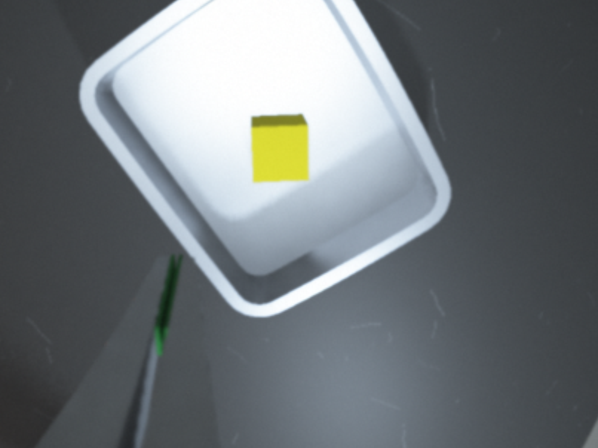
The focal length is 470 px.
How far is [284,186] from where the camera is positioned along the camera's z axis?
0.274 metres

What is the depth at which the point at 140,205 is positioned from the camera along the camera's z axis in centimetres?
27.4

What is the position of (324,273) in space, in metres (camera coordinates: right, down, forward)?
(0.014, 0.028, 0.265)

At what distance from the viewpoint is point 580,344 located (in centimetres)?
36.9

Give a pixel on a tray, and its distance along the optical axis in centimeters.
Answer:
(269, 70), 24.4 centimeters

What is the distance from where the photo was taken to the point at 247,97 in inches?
9.82

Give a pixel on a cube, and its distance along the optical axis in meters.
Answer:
[279,147], 0.233 meters

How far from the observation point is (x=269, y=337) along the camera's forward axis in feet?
1.069

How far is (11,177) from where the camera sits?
0.845 feet

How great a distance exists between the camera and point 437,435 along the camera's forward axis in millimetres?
397

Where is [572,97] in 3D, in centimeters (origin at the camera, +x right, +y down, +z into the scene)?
(18.5, -7.8, 27.0)

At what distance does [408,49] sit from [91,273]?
24.6cm

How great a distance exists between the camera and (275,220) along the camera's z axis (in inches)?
11.14
